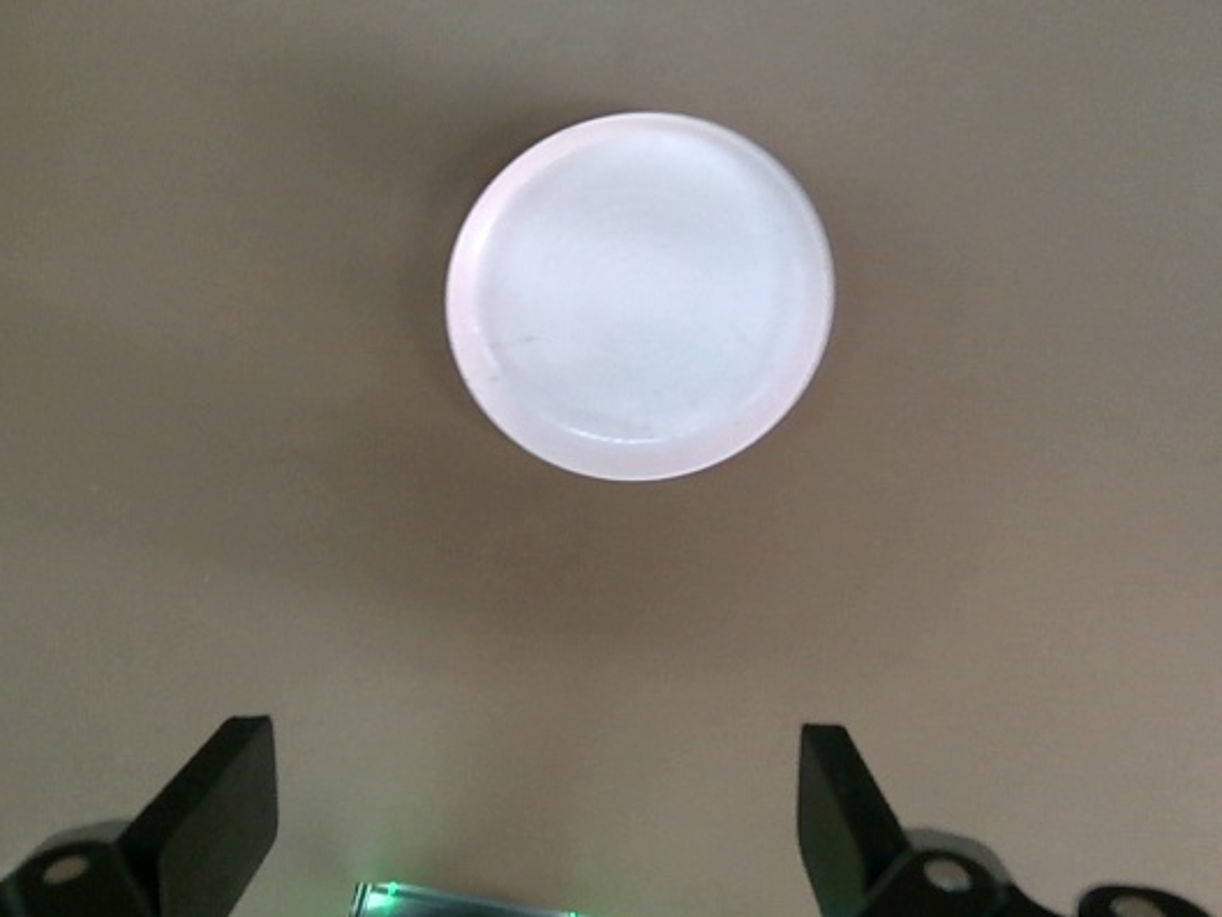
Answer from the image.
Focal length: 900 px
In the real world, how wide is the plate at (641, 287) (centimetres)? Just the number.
18.5
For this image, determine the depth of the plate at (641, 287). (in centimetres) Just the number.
44.4
